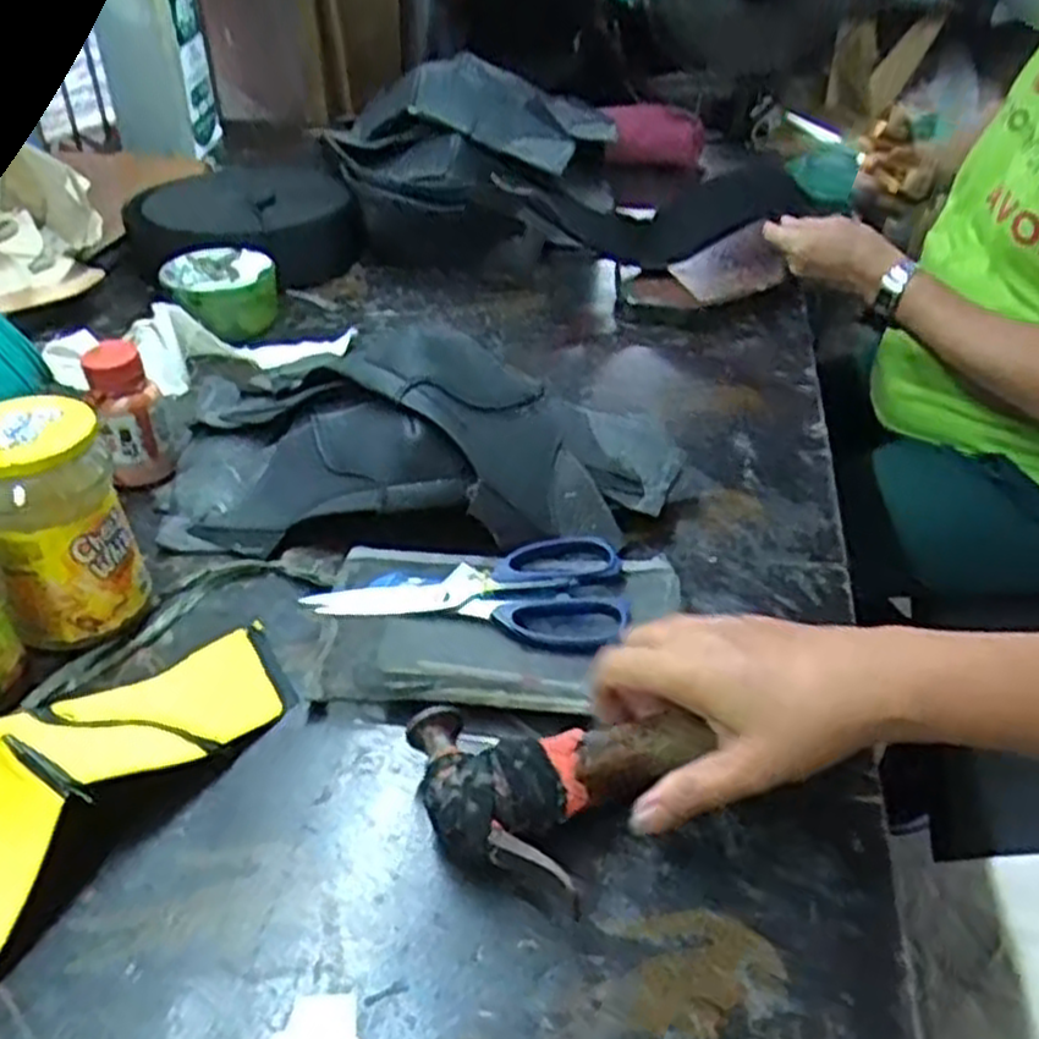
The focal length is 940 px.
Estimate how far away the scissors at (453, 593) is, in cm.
57.0
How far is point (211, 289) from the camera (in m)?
0.878
